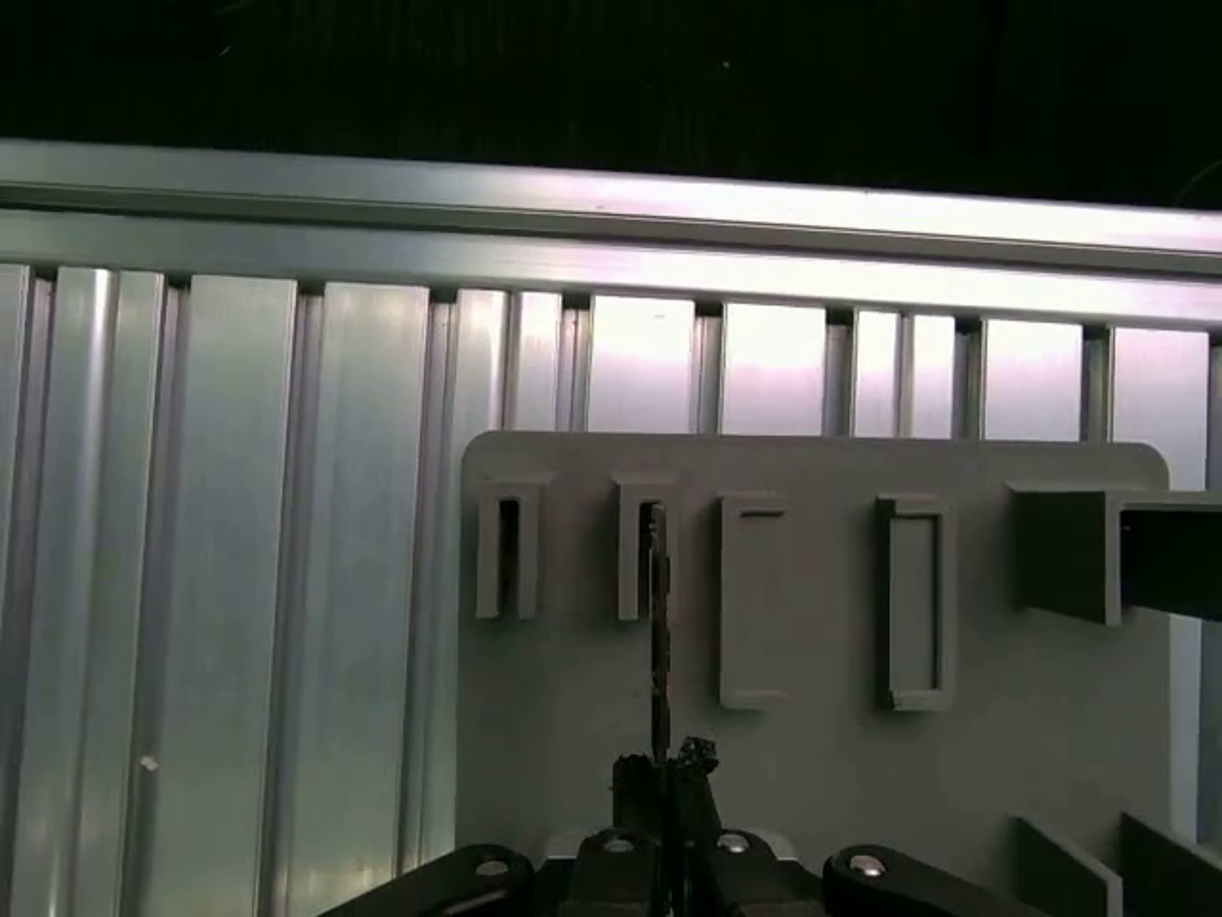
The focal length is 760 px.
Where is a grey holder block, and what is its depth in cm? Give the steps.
Location: (1104, 553)
Endpoints: (1116, 490), (1116, 625)
Size in pixels = 625 − 490 = 135 px
Actual size ≈ 3.3 cm
Depth = focal length × actual size ÷ size in pixels = 760 × 3.3 ÷ 135 = 18.6 cm
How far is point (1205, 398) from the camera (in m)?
0.229
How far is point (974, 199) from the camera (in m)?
0.228
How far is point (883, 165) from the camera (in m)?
1.040
